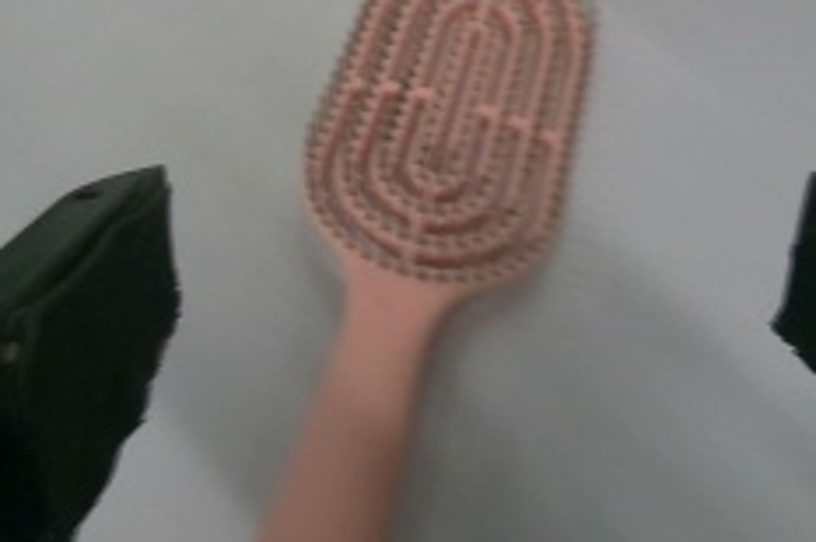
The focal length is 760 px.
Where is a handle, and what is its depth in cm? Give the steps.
Location: (323, 536)
Edge pixels: (304, 427), (404, 460)
Size in pixels = √((404 - 304)² + (460 - 427)²) = 105 px
Real size ≈ 2.3 cm
Depth = focal length · real size / size in pixels = 760 · 2.3 / 105 = 16.6 cm
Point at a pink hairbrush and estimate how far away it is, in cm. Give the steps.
Location: (446, 120)
Edge pixels: (323, 232), (526, 271)
Size in pixels = √((526 - 323)² + (271 - 232)²) = 207 px
Real size ≈ 5.4 cm
Depth = focal length · real size / size in pixels = 760 · 5.4 / 207 = 19.8 cm
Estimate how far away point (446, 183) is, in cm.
20.8
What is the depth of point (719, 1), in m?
0.26
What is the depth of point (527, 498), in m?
0.18
